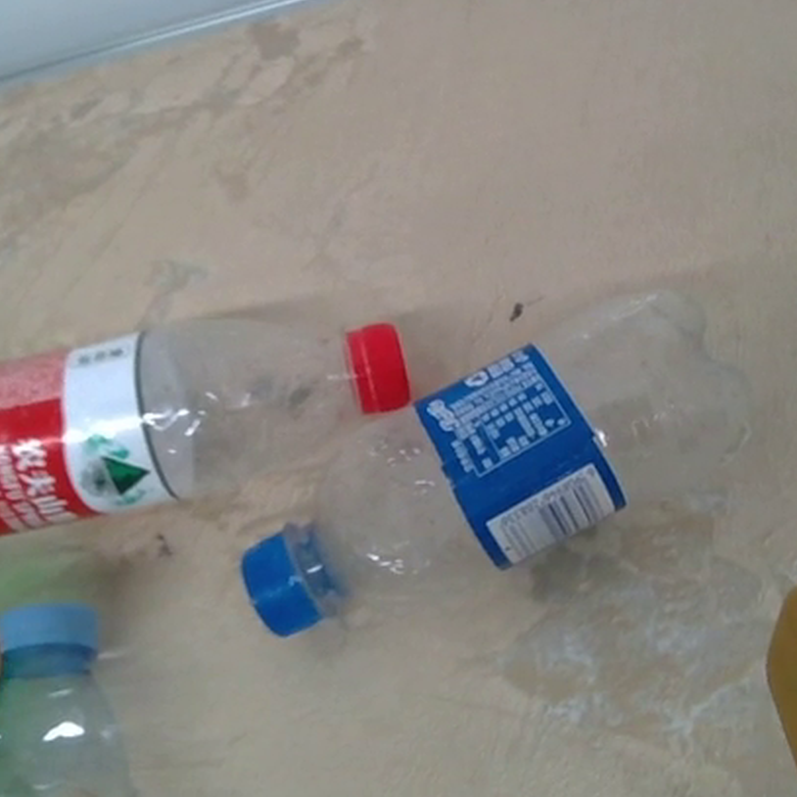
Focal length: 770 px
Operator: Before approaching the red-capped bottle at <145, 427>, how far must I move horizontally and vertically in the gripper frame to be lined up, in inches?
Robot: In the gripper's own frame, pointing the fingers straight at the red-capped bottle at <145, 427> calls for a shift of 3.0 inches to the left and 2.5 inches down.
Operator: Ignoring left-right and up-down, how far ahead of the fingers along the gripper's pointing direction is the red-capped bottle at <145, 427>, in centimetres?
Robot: The red-capped bottle at <145, 427>: 14.1 centimetres.
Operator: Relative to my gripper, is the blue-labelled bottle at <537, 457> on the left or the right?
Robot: Right, as far as I can tell.
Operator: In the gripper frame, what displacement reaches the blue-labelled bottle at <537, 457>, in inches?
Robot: Using the gripper's own axes, the move from the fingertips to the blue-labelled bottle at <537, 457> is 1.7 inches to the right, 2.0 inches down and 4.2 inches forward.
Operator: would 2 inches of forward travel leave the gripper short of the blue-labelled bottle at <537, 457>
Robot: yes
